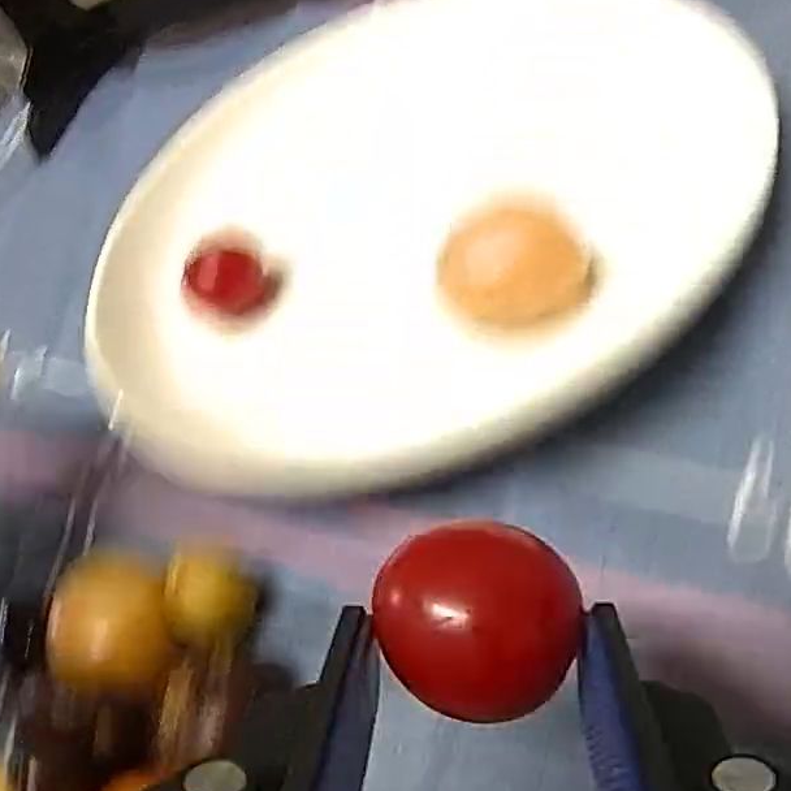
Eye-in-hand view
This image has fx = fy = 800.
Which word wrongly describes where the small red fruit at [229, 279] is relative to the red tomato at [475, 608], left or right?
right

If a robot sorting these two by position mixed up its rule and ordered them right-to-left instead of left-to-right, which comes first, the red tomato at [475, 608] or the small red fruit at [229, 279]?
the red tomato

